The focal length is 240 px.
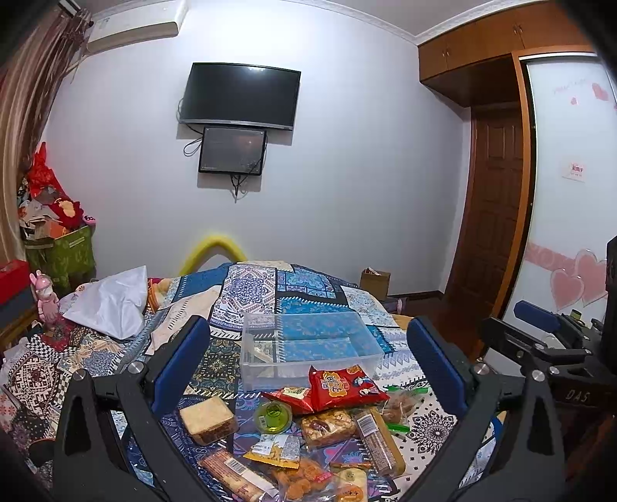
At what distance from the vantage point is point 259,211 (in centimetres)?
150.3

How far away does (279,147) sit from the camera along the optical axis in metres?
1.42

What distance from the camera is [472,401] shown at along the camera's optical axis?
0.163 ft

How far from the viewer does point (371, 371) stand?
397 millimetres

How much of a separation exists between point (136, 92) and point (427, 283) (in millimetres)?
2958

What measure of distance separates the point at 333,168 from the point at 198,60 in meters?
1.25

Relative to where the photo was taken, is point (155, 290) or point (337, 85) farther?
point (337, 85)

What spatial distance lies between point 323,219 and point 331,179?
285mm

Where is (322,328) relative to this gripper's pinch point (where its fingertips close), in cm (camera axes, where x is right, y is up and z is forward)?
(3.4, -15.8, 43.2)

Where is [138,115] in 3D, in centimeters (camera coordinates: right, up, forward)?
(-112.0, 88.1, 106.7)

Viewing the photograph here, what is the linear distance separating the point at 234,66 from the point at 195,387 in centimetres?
161.0

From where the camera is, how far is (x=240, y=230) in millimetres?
1498

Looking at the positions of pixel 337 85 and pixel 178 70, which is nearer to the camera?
pixel 178 70

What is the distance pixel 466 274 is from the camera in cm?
188.0

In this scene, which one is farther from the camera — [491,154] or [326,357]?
[491,154]

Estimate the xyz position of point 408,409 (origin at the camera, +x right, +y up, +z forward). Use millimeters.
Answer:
(158, -254, 290)

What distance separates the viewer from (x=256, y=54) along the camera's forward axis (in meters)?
1.17

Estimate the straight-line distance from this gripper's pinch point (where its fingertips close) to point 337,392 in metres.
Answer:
0.25

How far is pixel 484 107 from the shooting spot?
1.50 meters

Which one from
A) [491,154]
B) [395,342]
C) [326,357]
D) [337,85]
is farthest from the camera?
[491,154]

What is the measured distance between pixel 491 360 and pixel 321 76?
6.886 ft

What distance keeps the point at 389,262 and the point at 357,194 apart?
660 millimetres

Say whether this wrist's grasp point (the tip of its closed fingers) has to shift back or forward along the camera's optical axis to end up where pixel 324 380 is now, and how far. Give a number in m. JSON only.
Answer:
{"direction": "forward", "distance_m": 0.206}

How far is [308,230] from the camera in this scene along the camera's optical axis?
5.351 feet

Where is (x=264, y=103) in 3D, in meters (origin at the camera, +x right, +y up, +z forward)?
(-0.274, 0.895, 1.243)

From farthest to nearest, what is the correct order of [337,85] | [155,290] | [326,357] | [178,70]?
[337,85]
[178,70]
[155,290]
[326,357]

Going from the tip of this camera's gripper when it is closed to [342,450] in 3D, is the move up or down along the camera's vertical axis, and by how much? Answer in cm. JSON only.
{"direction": "down", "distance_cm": 24.3}
